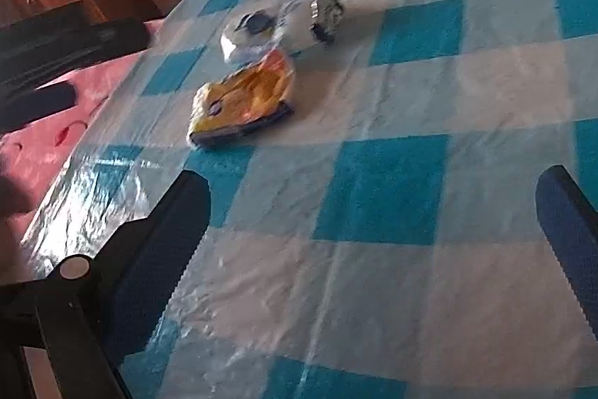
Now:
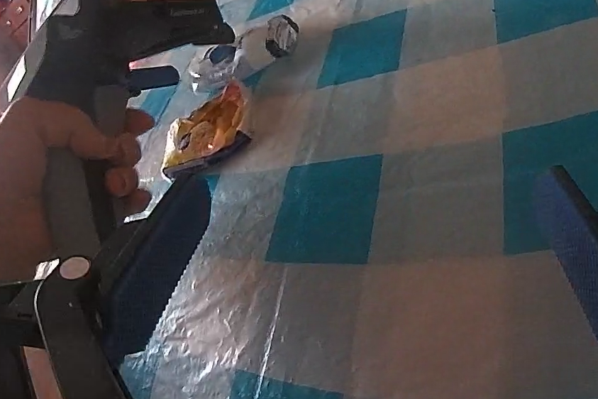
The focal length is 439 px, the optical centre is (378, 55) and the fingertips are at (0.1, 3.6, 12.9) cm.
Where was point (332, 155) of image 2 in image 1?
[390, 133]
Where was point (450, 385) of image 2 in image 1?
[528, 368]
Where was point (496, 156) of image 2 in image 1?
[566, 142]
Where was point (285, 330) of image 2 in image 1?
[337, 314]
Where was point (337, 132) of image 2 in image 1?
[395, 110]
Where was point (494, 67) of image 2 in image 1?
[559, 59]
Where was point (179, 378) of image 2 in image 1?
[200, 363]
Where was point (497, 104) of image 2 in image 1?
[565, 93]
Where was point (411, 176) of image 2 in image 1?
[479, 157]
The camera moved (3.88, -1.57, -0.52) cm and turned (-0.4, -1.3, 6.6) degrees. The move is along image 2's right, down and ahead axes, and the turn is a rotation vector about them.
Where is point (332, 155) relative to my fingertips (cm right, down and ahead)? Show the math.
Same point in image 1: (390, 133)
Lens distortion: small
Without the rotation = (390, 133) rotated by (0.4, 1.3, -6.6) degrees = (409, 127)
Shift in x = 409 - 332 = 77 px
Pixels from centre = 409 - 378 = 31 px
Depth = (focal length × move right - pixels from centre × move ahead) / shift = (439 × 3.88 - 31 × (-0.52)) / 77 = (1703.32 - (-16.12)) / 77 = 1719.44 / 77 = 22.3 cm
Right of the camera = (x - centre x) × depth / focal length = (332 - 378) × 22.3 / 439 = -2.3 cm
Down from the camera = (y - centre y) × depth / focal length = (155 - 55) × 22.3 / 439 = 5.1 cm
From the fingertips = (right, down, depth) - fingertips = (-2.3, 5.1, 22.3) - (0.1, 3.6, 12.9) = (-2.4, 1.5, 9.4) cm
Would closing now pinch that exact spot? no
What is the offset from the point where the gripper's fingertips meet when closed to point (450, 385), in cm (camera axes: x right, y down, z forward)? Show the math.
Same point in image 1: (528, 368)
Lens distortion: too large to triangulate
Depth by eye ≈ 11.5 cm
Right of the camera ≈ 2.4 cm
Down from the camera ≈ 11.1 cm
From the fingertips = (right, down, depth) - fingertips = (2.4, 11.1, 11.5) - (0.1, 3.6, 12.9) = (2.3, 7.5, -1.4) cm
Would closing now pinch that exact spot? no
